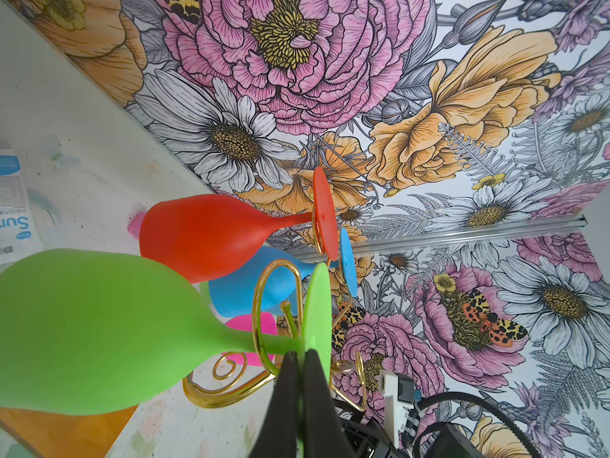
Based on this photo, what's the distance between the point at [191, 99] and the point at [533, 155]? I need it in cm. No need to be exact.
Straight line: 71cm.

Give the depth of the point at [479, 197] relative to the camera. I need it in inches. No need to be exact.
28in.

